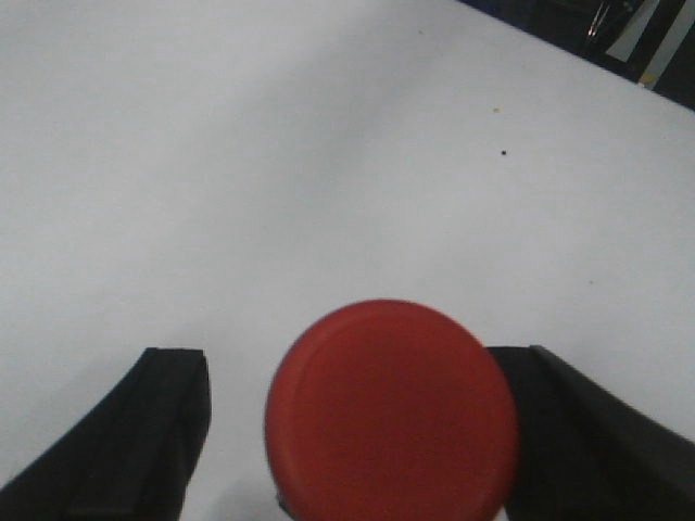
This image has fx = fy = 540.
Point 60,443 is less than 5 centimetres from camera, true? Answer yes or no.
No.
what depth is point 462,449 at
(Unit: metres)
0.081 metres.
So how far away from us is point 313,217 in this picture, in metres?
0.190 metres.
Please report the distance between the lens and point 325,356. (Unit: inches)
3.5 inches.
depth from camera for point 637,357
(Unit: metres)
0.163 metres.
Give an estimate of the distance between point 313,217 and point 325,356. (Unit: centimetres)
10.5 centimetres.
